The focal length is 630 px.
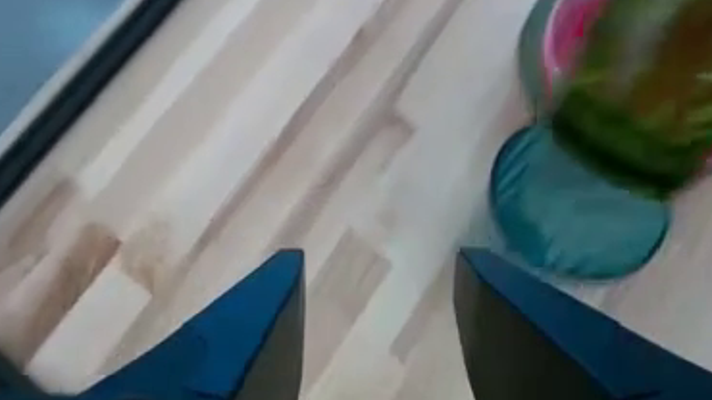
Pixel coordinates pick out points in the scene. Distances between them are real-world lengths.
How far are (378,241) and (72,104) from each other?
0.873ft

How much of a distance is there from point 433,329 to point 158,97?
28.2 cm

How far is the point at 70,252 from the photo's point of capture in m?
0.46

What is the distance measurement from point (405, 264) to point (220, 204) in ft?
0.48

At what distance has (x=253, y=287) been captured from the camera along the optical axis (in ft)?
0.29

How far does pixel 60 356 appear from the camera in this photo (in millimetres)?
439

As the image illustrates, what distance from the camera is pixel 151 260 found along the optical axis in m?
0.46

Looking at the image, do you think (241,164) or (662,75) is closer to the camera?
(662,75)

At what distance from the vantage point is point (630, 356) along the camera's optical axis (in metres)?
0.07

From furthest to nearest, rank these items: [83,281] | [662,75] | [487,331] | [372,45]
[372,45], [83,281], [662,75], [487,331]

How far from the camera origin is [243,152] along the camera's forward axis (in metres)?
0.49

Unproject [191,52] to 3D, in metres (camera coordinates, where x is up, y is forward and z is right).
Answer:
(0.123, 0.508, -0.138)

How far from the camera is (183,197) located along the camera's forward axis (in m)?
0.47

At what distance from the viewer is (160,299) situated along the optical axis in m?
0.45

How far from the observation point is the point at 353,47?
1.687 feet

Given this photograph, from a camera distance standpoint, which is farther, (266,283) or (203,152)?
(203,152)

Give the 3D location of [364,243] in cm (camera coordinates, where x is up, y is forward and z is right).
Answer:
(-3.2, 47.1, 0.5)

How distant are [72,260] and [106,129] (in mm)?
107

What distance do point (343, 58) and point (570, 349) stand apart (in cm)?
46.1

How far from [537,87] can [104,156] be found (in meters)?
0.33

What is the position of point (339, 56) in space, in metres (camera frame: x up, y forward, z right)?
(0.119, 0.511, -0.015)

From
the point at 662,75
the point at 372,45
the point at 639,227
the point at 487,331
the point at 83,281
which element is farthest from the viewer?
the point at 372,45
